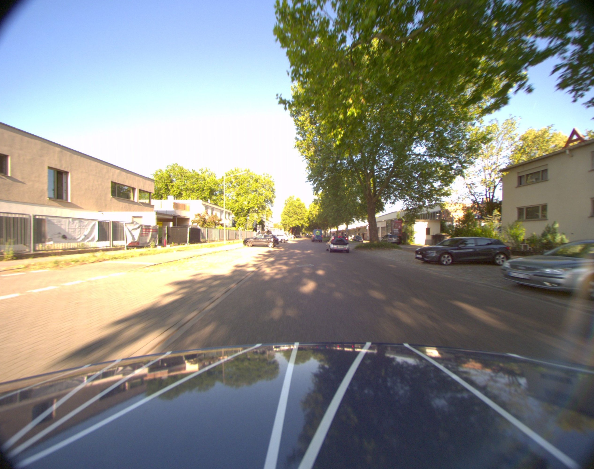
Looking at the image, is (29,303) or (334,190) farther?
(334,190)

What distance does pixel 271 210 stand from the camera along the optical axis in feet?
201

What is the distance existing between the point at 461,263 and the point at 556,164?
14759mm

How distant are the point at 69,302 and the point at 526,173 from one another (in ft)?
101

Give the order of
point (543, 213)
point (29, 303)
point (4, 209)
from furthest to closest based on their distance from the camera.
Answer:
point (543, 213) > point (4, 209) > point (29, 303)

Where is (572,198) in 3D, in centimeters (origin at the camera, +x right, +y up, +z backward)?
(2040, 267, -1580)

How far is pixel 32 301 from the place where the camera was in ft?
16.0

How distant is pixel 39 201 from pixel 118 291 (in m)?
15.6

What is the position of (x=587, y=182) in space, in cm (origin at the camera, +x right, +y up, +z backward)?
(2038, 361, -1496)

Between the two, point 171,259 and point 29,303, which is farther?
point 171,259

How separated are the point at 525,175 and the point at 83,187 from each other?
38.2m

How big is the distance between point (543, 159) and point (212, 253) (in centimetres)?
2781

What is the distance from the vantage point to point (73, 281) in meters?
6.65

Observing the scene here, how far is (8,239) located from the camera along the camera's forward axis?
30.6 feet

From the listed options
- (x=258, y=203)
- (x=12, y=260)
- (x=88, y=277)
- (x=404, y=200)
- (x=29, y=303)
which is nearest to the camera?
(x=29, y=303)

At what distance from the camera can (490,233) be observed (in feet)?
56.7

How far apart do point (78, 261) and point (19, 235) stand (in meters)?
2.88

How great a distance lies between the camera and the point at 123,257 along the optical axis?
38.4 ft

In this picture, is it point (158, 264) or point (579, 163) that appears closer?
point (158, 264)

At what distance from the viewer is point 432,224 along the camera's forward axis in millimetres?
31929

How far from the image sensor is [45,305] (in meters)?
4.64

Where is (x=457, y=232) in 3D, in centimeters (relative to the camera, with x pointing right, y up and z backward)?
(1535, 15, -2036)

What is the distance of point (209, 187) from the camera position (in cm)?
5264
